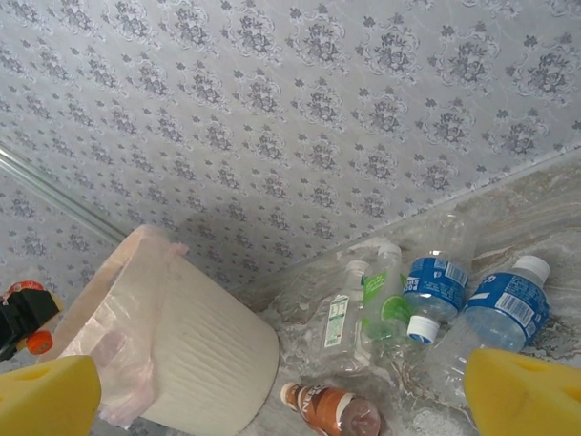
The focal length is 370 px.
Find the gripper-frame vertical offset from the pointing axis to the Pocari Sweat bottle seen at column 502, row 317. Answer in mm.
138 down
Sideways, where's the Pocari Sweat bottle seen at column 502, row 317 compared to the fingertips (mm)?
198 to the right
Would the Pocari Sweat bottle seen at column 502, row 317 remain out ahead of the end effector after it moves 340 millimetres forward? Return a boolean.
False
